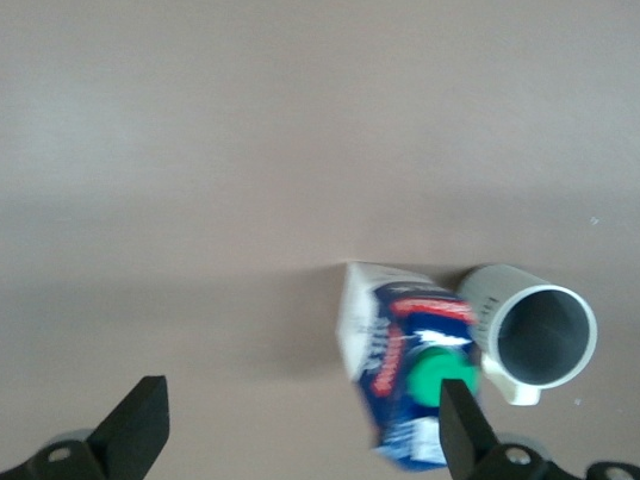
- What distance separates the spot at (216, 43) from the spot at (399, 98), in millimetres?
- 169 mm
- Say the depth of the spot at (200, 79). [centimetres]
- 41 cm
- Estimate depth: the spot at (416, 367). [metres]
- 0.25 m
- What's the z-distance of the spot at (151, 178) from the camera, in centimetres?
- 42 cm
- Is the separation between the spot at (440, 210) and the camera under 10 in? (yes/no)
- no
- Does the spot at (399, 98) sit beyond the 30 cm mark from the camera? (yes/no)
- yes
